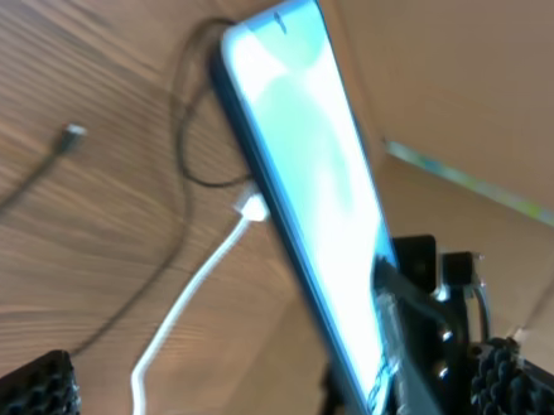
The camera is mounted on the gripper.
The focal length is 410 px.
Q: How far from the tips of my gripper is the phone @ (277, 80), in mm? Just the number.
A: 83
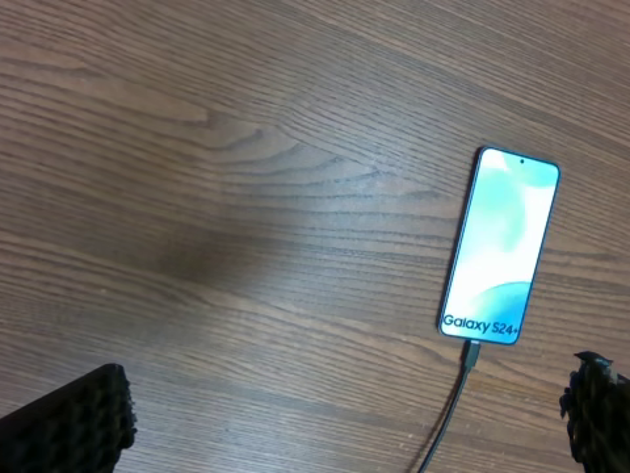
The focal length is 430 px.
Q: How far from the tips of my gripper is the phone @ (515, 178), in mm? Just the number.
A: 296
